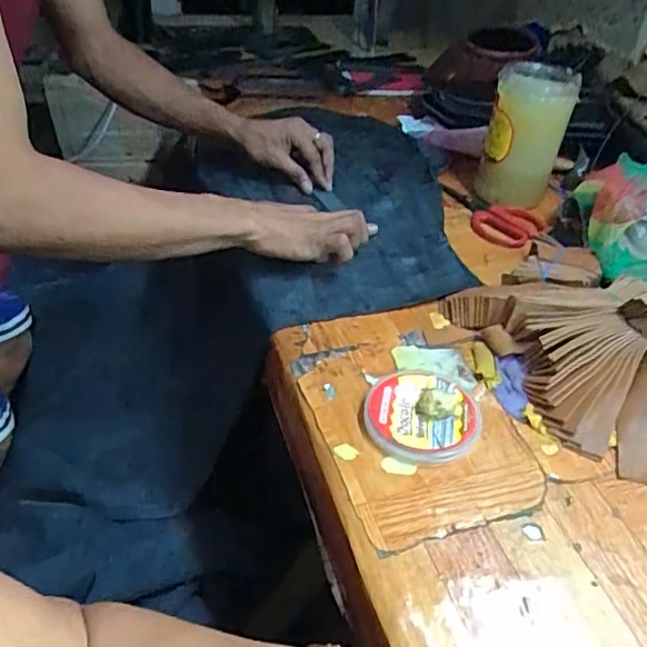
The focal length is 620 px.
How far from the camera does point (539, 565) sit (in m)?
0.429

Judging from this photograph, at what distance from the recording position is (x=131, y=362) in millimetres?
1083

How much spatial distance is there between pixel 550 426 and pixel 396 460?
13.9cm

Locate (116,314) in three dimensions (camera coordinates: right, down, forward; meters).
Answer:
(-0.355, -0.016, 1.061)

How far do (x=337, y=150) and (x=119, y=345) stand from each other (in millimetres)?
508

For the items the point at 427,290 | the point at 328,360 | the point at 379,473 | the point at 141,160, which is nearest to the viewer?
the point at 379,473

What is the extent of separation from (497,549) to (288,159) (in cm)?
58.9

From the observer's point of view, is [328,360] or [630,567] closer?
[630,567]

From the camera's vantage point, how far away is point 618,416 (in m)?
0.528

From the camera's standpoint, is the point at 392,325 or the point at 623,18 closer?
the point at 392,325

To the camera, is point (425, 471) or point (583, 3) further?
point (583, 3)

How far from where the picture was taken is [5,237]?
52.8cm

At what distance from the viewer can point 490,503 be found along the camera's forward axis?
467 millimetres

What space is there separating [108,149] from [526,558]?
47.82 inches

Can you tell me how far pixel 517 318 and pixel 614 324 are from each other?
0.094m

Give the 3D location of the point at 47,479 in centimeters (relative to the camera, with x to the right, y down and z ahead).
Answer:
(-34.5, 19.5, 77.5)

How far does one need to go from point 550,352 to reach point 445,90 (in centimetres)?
65.2

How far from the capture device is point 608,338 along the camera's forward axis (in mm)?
573

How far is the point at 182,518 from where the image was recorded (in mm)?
721

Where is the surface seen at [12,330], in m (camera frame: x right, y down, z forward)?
(-0.491, 0.011, 0.981)

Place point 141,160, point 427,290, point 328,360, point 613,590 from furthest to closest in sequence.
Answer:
point 141,160, point 427,290, point 328,360, point 613,590

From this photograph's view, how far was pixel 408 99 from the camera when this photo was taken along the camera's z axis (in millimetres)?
1160

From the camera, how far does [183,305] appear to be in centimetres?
99.6
